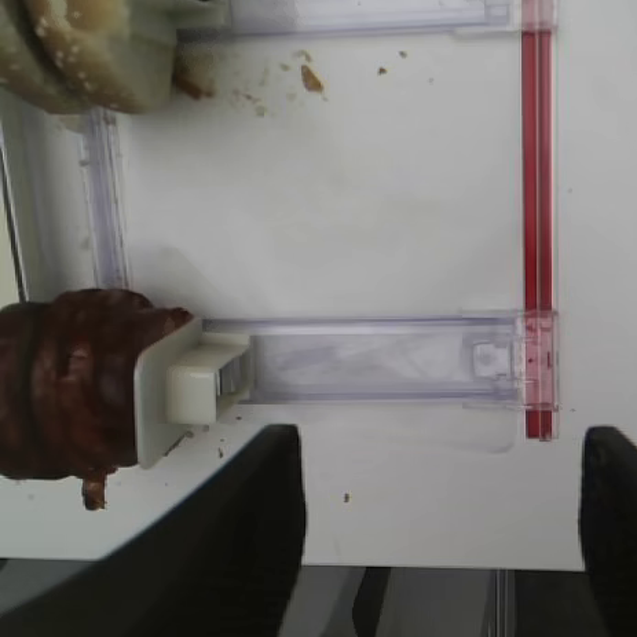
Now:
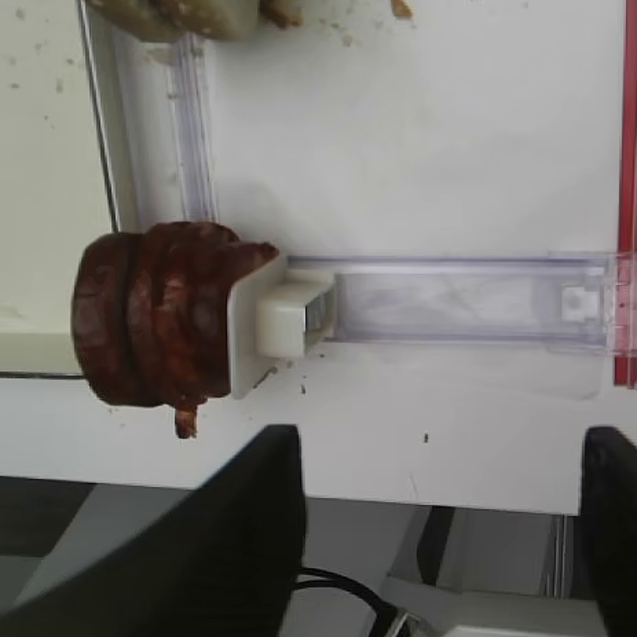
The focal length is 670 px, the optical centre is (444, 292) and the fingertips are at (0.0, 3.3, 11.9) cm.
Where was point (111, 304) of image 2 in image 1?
[12, 377]
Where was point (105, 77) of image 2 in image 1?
[13, 144]
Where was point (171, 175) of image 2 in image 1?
[83, 241]
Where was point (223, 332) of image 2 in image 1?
[130, 401]
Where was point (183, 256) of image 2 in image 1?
[90, 325]
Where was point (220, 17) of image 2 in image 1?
[126, 93]
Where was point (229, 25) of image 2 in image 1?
[135, 100]
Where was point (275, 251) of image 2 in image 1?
[189, 315]
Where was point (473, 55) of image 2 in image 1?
[383, 126]
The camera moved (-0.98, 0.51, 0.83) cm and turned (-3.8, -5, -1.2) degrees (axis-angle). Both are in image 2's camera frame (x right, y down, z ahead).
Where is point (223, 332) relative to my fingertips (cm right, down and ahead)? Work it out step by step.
Same point in image 1: (130, 401)
Lens distortion: small, but the point shifts too little to triangulate reliably
Depth ≈ 20.7 cm
Right of the camera = (x - centre x) × depth / focal length = (223 - 444) × 20.7 / 670 = -6.8 cm
Down from the camera = (y - centre y) × depth / focal length = (332 - 292) × 20.7 / 670 = 1.2 cm
Offset = (right, down, depth) - fingertips = (-6.8, 1.2, 20.7) - (0.0, 3.3, 11.9) = (-6.8, -2.1, 8.8) cm
Would the fingertips close on that exact spot? no
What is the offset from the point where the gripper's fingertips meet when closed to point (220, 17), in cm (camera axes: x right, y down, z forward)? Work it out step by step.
Same point in image 1: (126, 93)
Lens distortion: small
Without the rotation = (126, 93) rotated by (3.8, 5, 1.2) degrees = (193, 46)
Disparity in y = 46 - 17 = 29 px
Pixels from centre = 46 - 292 = -246 px
Depth = (focal length × move down - pixels from centre × move ahead) / disparity = (670 × 0.51 - (-246) × 0.83) / 29 = (341.7 - (-204.18)) / 29 = 545.88 / 29 = 18.8 cm
Right of the camera = (x - centre x) × depth / focal length = (220 - 444) × 18.8 / 670 = -6.3 cm
Down from the camera = (y - centre y) × depth / focal length = (17 - 292) × 18.8 / 670 = -7.7 cm
Offset = (right, down, depth) - fingertips = (-6.3, -7.7, 18.8) - (0.0, 3.3, 11.9) = (-6.3, -11.0, 6.9) cm
Would the fingertips close on that exact spot? no
